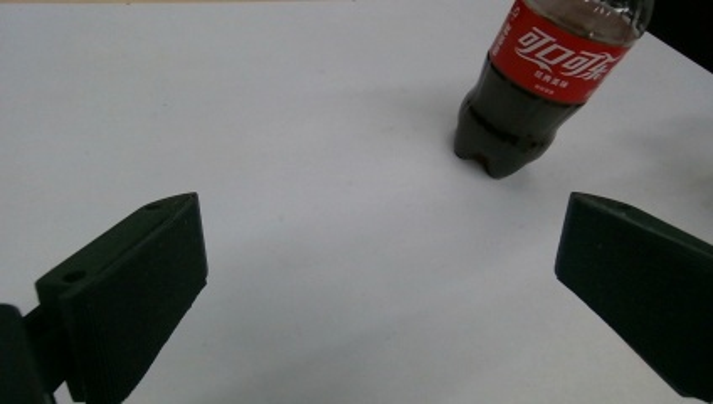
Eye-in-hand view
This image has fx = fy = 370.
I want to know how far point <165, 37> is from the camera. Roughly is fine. Approximately 0.27 metres
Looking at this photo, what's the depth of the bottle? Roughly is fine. Approximately 0.19 metres
